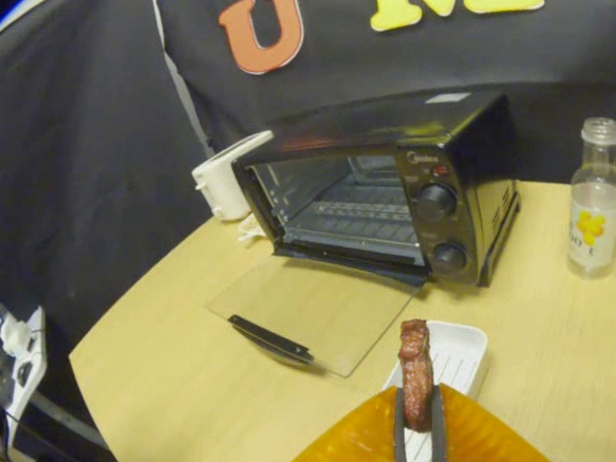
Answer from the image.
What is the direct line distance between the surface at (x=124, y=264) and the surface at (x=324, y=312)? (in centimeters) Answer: 95.8 cm.
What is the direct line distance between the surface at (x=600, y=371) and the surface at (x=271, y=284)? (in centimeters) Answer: 47.1 cm.
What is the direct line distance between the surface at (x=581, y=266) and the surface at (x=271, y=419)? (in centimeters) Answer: 40.0 cm.
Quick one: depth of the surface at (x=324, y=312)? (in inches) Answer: 17.0 in.
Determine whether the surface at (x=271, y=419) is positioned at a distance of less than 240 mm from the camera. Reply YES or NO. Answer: NO.
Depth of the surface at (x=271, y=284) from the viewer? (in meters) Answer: 0.542 m.
